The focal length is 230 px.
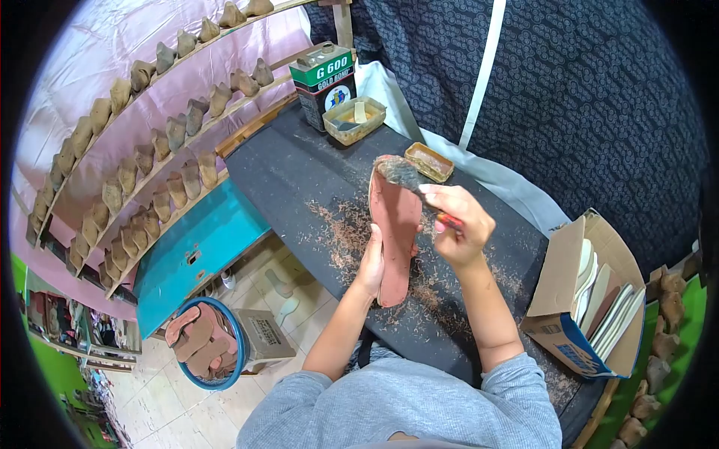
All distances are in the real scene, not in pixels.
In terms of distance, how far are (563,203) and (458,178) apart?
416mm

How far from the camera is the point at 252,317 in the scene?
3.276 feet

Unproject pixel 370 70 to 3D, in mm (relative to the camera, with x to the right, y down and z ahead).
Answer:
(20, -579, 746)

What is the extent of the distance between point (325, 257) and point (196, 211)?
82.0 centimetres

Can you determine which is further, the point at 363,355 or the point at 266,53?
the point at 266,53

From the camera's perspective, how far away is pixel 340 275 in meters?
0.476

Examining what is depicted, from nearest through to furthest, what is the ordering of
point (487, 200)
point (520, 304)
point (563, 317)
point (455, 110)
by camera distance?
1. point (563, 317)
2. point (520, 304)
3. point (487, 200)
4. point (455, 110)

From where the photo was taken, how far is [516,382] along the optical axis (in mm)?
195

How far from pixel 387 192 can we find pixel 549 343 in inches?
18.77

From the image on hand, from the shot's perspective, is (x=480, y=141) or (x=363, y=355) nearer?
(x=363, y=355)

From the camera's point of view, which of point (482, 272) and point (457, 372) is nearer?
point (482, 272)

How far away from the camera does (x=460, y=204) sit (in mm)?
192

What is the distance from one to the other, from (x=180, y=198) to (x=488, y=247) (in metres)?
0.947

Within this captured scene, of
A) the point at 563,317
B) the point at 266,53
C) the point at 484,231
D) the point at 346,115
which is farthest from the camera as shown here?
the point at 266,53

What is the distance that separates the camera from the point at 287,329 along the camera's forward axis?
1.208 metres

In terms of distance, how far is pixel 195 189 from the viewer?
0.617 meters

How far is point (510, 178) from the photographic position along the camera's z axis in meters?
0.661

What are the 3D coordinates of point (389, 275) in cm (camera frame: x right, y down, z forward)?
(3.8, 8.3, 35.2)

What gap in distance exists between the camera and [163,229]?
58.9 cm

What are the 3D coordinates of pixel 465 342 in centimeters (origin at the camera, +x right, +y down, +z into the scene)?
(20.7, 24.9, 39.5)

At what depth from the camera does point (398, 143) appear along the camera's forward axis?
653mm

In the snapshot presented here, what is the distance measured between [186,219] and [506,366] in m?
1.259

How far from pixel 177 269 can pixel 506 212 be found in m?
1.273
